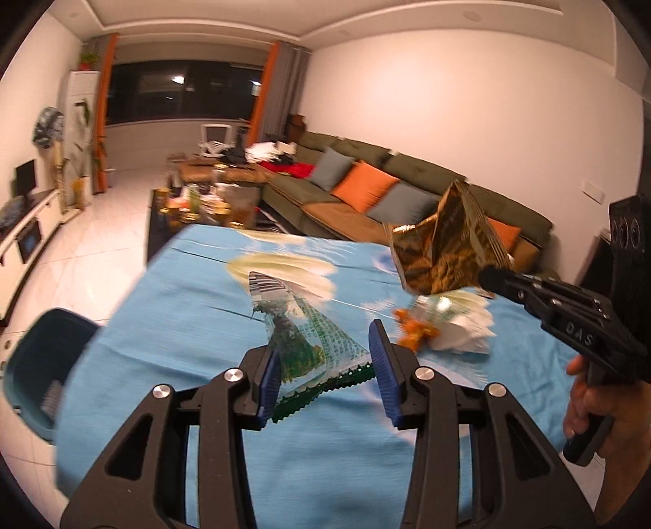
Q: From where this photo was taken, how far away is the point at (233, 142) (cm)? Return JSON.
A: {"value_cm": 328.3}
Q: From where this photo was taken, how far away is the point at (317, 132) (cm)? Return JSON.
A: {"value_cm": 270.2}
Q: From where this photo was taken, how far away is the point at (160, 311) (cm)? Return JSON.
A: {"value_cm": 22.0}
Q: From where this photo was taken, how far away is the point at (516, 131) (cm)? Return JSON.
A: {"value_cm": 117.0}
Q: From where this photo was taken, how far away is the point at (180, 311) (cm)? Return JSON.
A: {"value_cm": 22.9}
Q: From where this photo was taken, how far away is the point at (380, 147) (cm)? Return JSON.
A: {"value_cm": 203.7}
